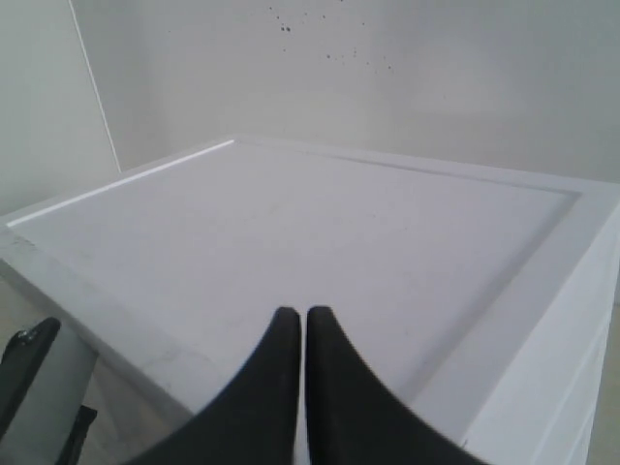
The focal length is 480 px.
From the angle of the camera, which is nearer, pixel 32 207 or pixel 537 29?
pixel 32 207

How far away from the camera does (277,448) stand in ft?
0.205

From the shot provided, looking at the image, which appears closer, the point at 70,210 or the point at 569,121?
the point at 70,210

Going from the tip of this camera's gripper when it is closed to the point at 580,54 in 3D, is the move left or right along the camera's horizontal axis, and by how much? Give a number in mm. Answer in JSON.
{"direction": "right", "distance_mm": 246}

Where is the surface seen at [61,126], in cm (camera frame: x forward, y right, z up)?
(89.3, -45.8, 16.2)

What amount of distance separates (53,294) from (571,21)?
45.9 cm

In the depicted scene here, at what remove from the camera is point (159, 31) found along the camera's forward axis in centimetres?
76.8

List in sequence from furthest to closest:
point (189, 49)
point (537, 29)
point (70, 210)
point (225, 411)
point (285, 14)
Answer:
point (189, 49) → point (285, 14) → point (537, 29) → point (70, 210) → point (225, 411)

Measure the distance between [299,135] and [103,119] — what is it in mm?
494

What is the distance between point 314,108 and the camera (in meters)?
0.638

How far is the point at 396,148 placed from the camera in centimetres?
58.5

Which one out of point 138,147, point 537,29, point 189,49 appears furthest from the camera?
point 138,147

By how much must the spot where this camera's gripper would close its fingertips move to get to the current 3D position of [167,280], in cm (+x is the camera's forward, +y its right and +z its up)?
(10.0, -6.4, 0.1)

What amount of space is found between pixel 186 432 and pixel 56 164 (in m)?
0.953

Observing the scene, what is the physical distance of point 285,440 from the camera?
6.4 cm

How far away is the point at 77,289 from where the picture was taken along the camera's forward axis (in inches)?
8.64

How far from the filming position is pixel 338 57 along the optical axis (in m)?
0.588

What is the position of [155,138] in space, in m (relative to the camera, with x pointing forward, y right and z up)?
(0.877, -0.280, 0.139)

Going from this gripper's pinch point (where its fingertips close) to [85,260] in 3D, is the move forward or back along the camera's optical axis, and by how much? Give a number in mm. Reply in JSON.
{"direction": "forward", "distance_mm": 129}

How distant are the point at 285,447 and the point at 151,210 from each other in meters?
0.261

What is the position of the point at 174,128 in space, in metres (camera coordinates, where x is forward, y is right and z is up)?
(0.833, -0.232, 0.149)

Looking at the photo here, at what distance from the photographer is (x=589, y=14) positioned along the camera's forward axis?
42.0cm

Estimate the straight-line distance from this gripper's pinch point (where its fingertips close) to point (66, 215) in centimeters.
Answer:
24.8

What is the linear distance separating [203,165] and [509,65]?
0.316m

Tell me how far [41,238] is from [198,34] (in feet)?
1.709

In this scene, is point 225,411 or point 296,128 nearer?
point 225,411

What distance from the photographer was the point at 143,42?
0.799 m
